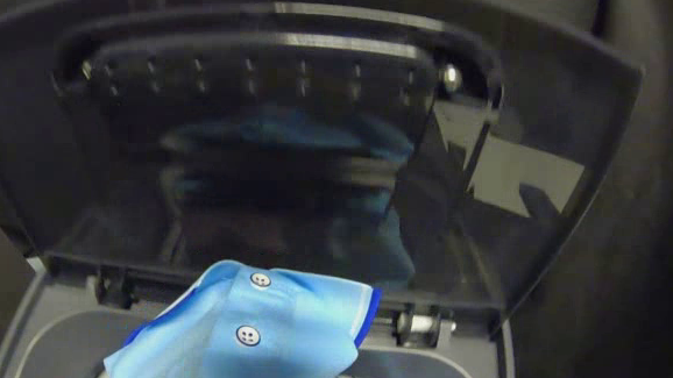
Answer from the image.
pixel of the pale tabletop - No pale tabletop visible.
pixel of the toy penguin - Can't see any toy penguin.
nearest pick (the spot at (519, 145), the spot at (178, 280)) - The spot at (519, 145).
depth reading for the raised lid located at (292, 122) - 168 millimeters.
